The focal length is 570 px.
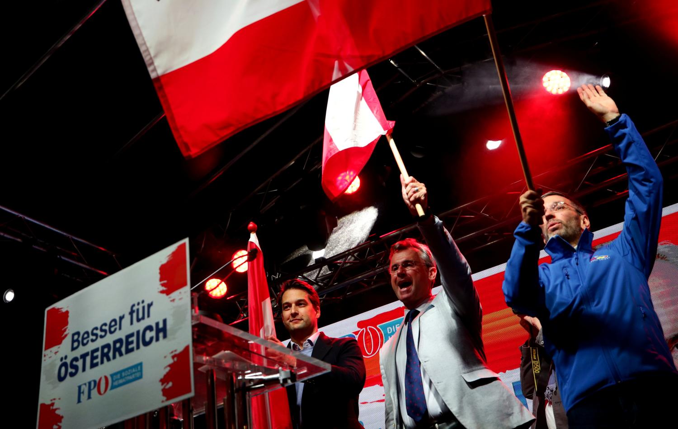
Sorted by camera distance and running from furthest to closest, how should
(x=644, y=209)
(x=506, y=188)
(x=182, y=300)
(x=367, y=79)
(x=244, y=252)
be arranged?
(x=244, y=252) → (x=506, y=188) → (x=367, y=79) → (x=644, y=209) → (x=182, y=300)

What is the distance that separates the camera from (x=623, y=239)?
8.73 feet

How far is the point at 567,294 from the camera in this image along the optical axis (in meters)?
2.58

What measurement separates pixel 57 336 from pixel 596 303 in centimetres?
221

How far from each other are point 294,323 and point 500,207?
3.36 meters

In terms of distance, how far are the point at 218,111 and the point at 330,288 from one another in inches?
173

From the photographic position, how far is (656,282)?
4.61 metres

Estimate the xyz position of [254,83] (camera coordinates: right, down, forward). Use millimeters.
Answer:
(-436, -674, 2918)

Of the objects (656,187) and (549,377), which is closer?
(656,187)

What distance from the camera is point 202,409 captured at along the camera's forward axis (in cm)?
227

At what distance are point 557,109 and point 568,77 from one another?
1.23 feet

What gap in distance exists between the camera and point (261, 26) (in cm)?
293

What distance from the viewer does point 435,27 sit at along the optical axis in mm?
2598

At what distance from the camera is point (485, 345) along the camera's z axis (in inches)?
212

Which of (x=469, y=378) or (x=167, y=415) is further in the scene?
(x=469, y=378)

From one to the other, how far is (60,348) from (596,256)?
232 cm

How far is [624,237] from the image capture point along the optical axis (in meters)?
2.66

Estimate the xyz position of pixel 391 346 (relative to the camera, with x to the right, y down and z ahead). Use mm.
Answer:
(297, 742, 3201)

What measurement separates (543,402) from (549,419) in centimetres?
21

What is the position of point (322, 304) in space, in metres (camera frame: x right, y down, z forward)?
(-0.22, 1.18, 7.42)

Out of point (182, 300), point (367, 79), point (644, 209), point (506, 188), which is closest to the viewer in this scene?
point (182, 300)

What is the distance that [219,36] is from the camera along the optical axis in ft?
9.84

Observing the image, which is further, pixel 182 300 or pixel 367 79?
pixel 367 79
